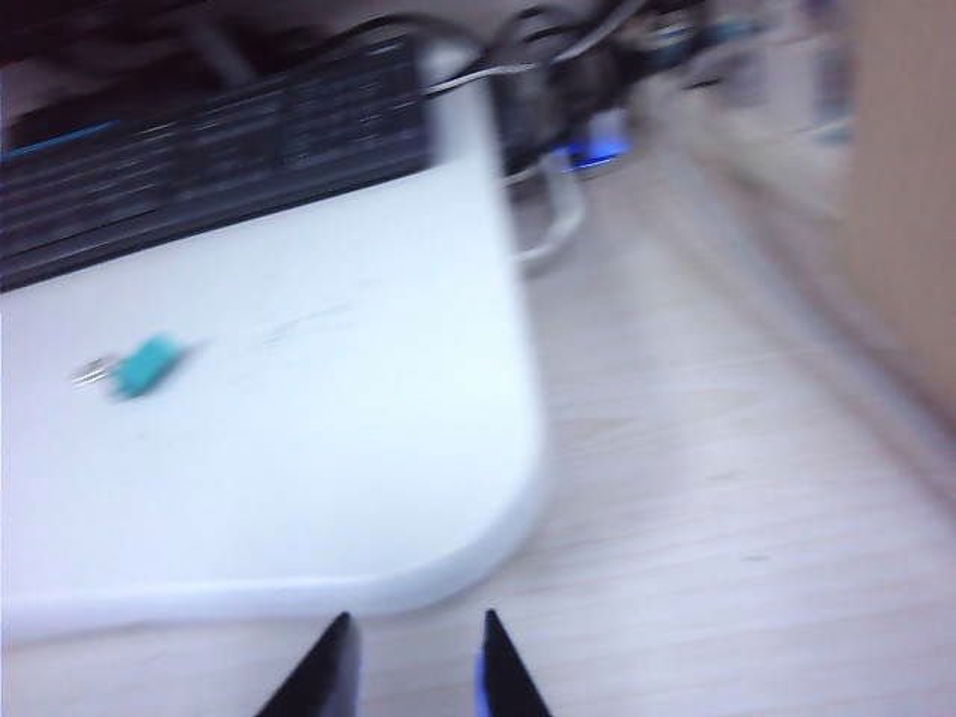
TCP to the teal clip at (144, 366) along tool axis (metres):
0.162
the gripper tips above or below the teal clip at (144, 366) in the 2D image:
below
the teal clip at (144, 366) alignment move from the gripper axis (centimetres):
left: 12.9, down: 6.2
